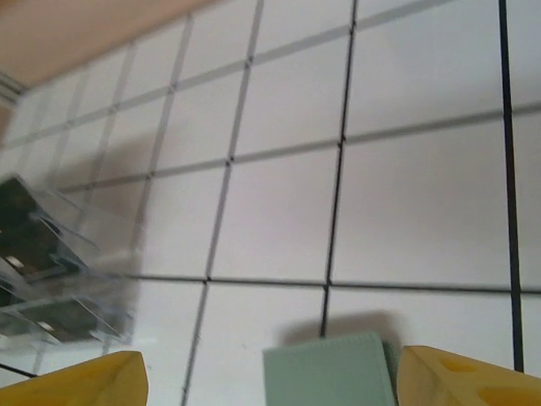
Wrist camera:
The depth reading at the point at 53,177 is 20 inches.
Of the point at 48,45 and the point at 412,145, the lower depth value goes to the point at 412,145.
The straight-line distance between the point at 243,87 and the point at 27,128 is 17 inches.
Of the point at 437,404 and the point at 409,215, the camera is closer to the point at 437,404.
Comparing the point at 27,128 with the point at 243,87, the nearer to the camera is the point at 243,87.
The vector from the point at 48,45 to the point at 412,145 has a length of 23 inches.
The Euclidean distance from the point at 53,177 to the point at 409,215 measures 18 inches.
